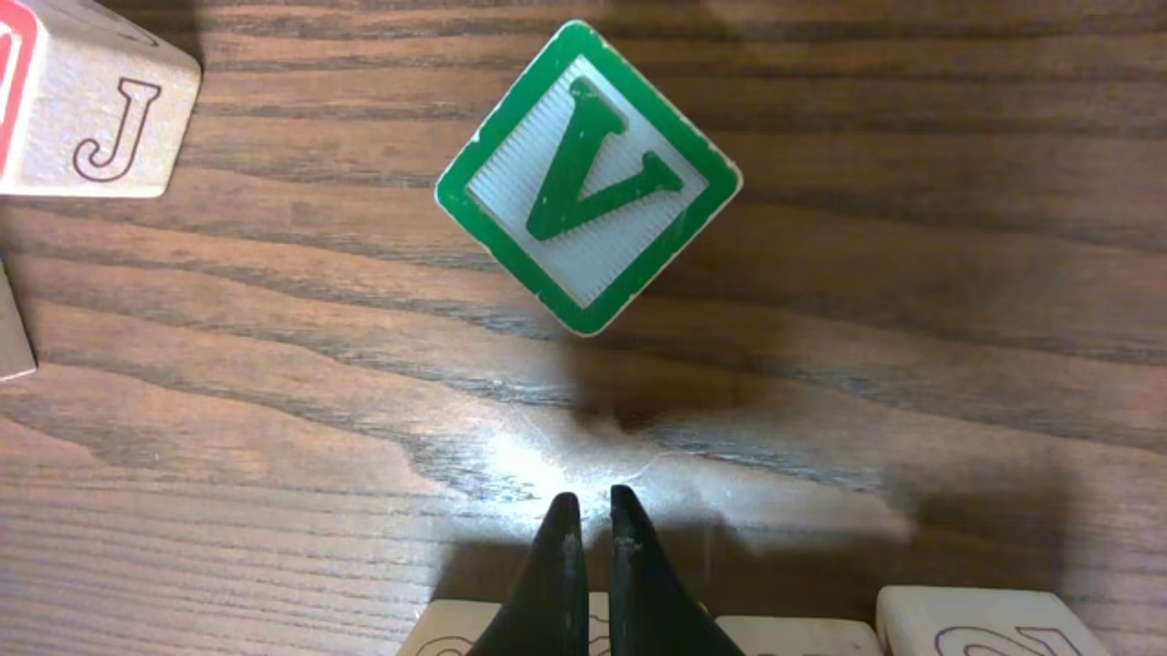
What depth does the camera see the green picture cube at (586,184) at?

7.5 cm

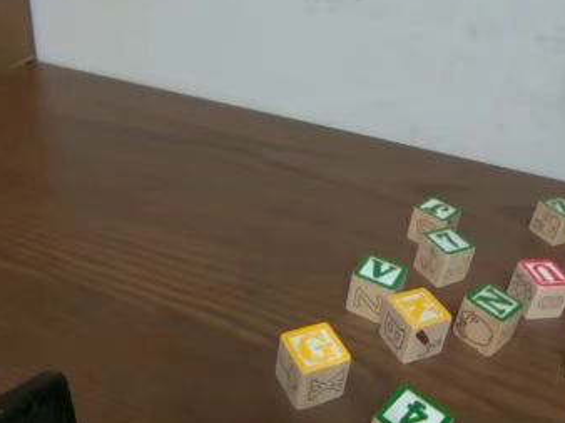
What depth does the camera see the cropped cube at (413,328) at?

31.6 cm

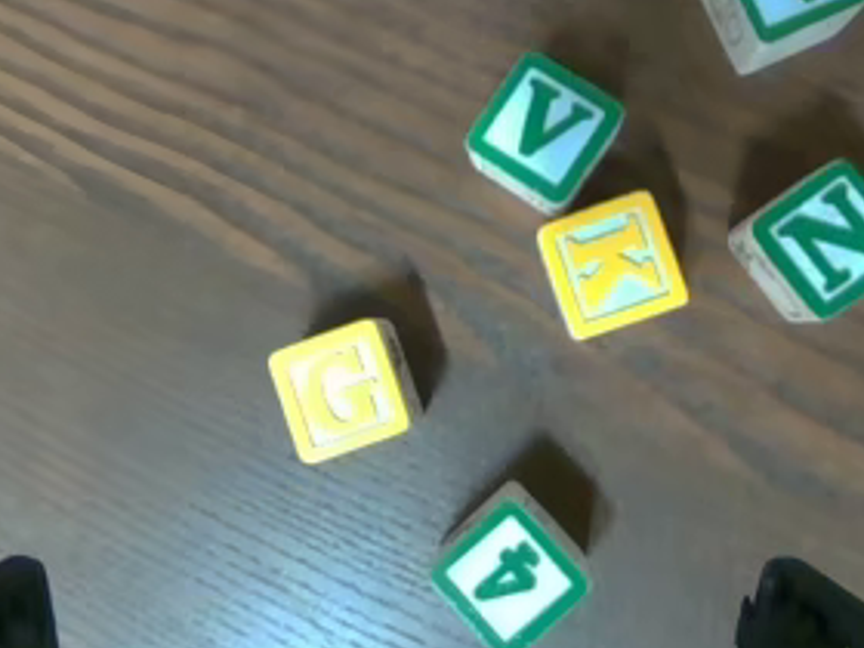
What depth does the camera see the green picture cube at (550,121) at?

25.3 cm

